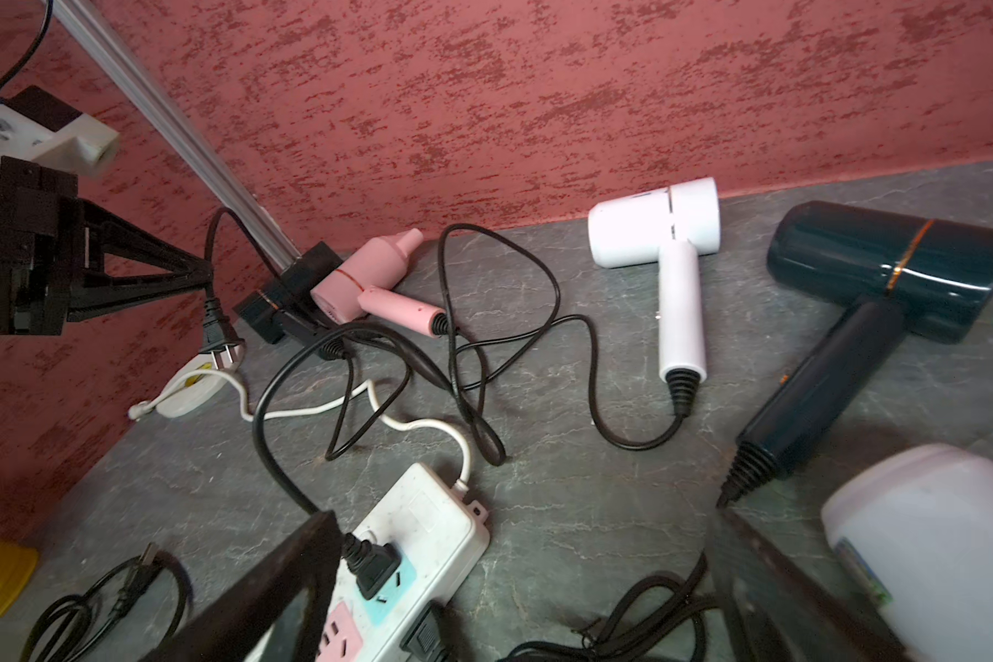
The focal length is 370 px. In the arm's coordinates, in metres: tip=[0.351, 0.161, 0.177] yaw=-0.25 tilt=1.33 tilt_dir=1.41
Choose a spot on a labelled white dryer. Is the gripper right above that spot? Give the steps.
Labelled white dryer: pixel (945, 550)
Going straight down, the gripper lands at: (631, 660)
Offset right in the picture ~ 0.130 m
Offset up in the picture ~ 0.016 m
Picture right, in the arm's axes = (cos(yaw), sin(yaw)) = (cos(-0.25), sin(-0.25)) = (0.969, -0.247)
Picture up, in the arm's axes = (-sin(yaw), cos(yaw)) = (0.247, 0.969)
Move = offset right * picture right + offset up * picture up = 0.130 * (0.969, -0.247) + 0.016 * (0.247, 0.969) = (0.130, -0.017) m
Goal = tip + move = (0.351, 0.161) + (0.130, -0.017) = (0.481, 0.144) m
Distance to move = sqrt(0.130**2 + (-0.017)**2) = 0.131 m
Lined up (within 0.02 m)? 0.131 >= 0.02, so no
